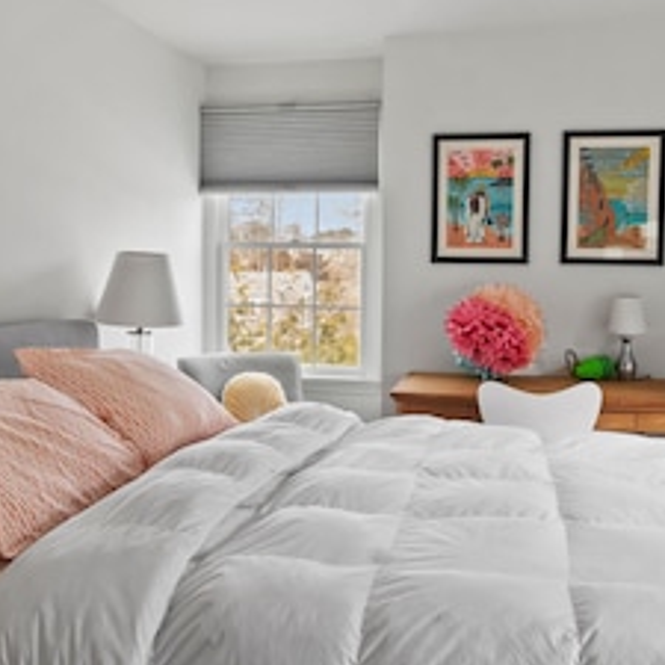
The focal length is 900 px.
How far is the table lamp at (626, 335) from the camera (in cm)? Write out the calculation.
Edges: (627, 294), (627, 380)
Actual span ≈ 38.1 cm
Span in pixels = 380 − 294 = 86 px
Depth = focal length × actual span / span in pixels = 900 × 38.1 / 86 = 398.7 cm
